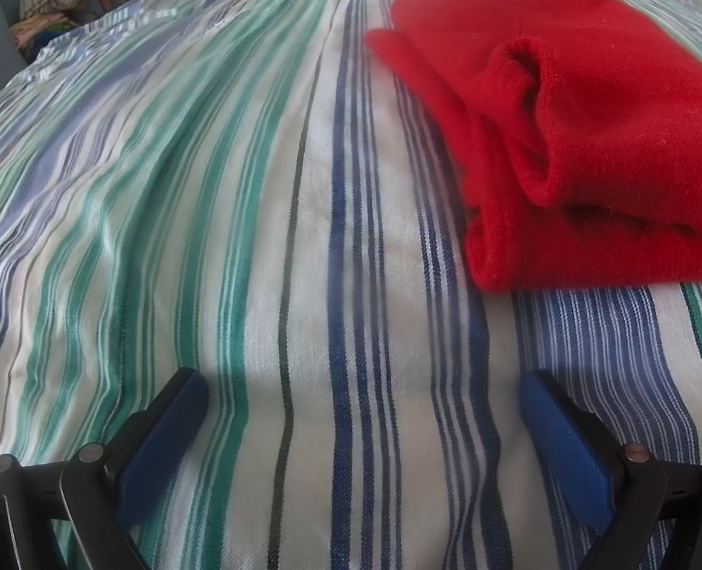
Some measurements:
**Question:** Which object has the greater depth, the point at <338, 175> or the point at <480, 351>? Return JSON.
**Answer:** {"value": "point at <338, 175>"}

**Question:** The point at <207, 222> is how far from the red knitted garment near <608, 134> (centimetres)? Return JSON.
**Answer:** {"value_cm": 12}

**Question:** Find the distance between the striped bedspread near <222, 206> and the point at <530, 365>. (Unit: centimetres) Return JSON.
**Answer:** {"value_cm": 11}

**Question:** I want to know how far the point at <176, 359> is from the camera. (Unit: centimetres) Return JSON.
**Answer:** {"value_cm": 9}

